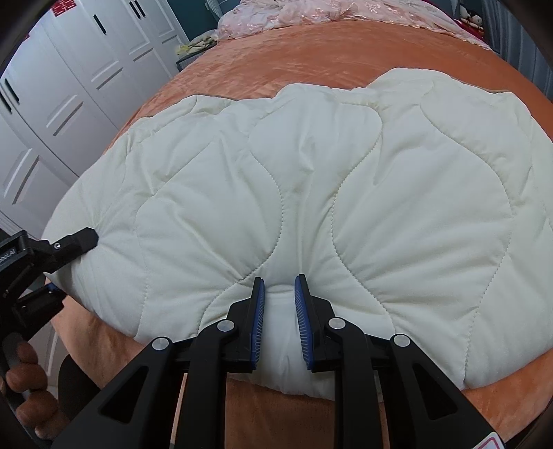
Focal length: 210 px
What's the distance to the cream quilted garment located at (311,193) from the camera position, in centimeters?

Around 12.4 centimeters

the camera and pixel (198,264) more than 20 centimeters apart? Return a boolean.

False

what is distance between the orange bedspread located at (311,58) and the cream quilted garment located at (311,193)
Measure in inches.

Around 16.4 inches

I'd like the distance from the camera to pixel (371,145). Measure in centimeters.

Around 12.2 centimeters

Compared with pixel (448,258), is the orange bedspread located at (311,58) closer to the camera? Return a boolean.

False

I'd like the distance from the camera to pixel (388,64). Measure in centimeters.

Around 27.0 centimeters

